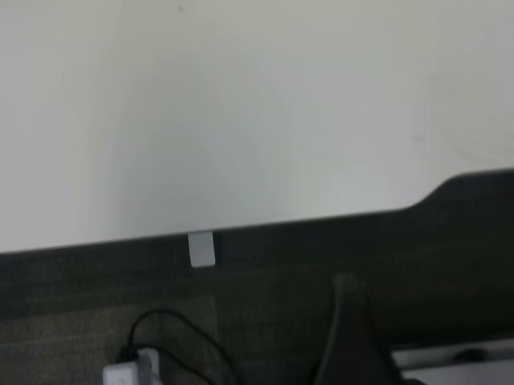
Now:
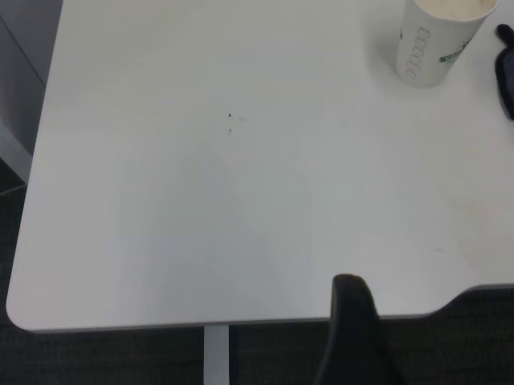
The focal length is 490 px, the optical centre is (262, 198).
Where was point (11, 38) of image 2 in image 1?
out of view
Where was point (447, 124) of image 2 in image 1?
out of view
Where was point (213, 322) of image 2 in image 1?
[186, 231]
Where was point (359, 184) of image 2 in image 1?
[333, 70]
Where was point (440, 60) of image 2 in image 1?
out of view
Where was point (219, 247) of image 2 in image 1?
[185, 153]
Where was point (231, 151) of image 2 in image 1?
[187, 38]
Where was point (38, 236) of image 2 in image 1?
out of view
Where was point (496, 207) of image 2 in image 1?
[481, 86]
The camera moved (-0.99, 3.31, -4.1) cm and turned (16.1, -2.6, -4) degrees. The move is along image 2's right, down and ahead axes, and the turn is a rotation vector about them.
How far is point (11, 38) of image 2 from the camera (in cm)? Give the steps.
Match in image 1: out of view, so can't triangulate
Depth ≈ 63.0 cm
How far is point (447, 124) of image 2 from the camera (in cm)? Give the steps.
Match in image 1: out of view, so can't triangulate
Depth ≈ 55.4 cm
